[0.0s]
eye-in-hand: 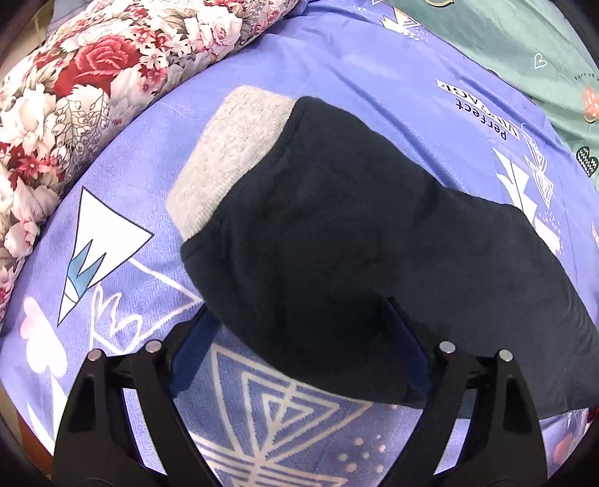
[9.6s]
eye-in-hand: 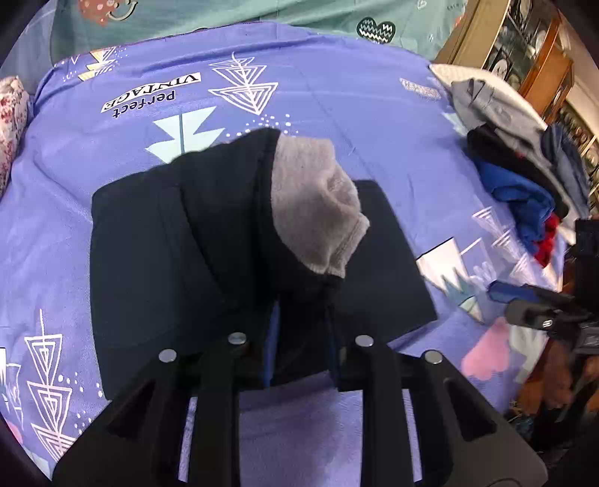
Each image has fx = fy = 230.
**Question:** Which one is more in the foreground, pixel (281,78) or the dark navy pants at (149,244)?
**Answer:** the dark navy pants at (149,244)

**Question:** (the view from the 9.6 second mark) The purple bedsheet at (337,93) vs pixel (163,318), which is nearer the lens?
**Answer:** pixel (163,318)

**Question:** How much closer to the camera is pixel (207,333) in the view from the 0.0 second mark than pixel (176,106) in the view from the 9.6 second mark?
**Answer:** 155 millimeters

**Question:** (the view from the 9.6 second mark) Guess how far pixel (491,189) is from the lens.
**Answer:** 303 millimeters

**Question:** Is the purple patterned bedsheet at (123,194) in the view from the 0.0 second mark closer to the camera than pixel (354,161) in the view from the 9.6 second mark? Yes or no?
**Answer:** yes

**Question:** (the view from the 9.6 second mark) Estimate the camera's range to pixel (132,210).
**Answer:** 121 millimeters

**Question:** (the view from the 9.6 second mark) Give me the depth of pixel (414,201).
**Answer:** 253 millimeters

